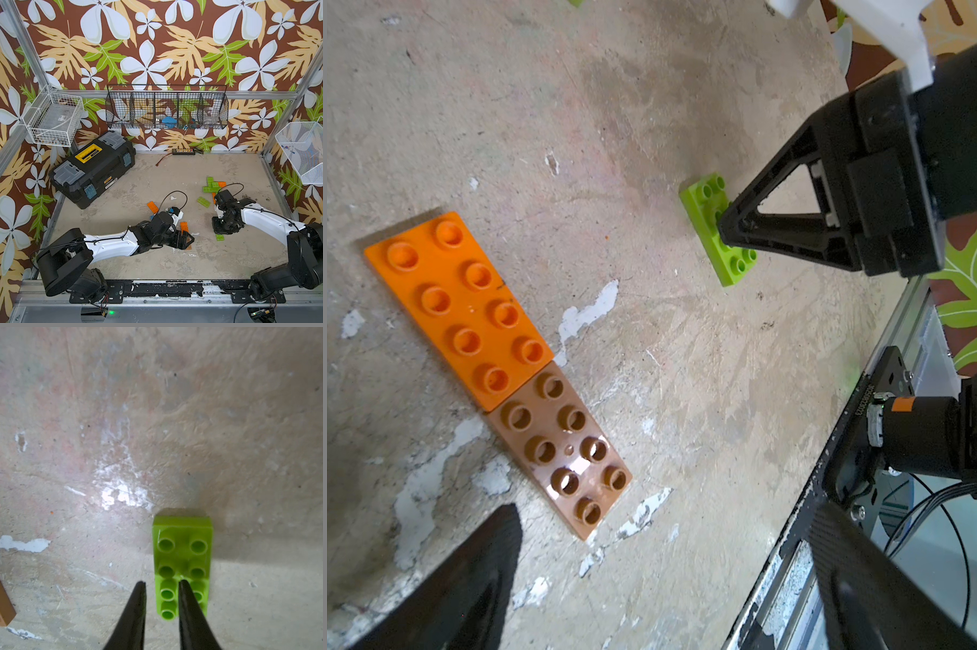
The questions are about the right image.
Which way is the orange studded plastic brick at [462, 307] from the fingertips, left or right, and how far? 7.4 cm left.
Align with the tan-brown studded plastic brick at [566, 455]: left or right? Left.
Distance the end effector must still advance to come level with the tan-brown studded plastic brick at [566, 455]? 4.6 cm.
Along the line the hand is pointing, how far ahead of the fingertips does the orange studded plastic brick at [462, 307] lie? 5.6 cm.
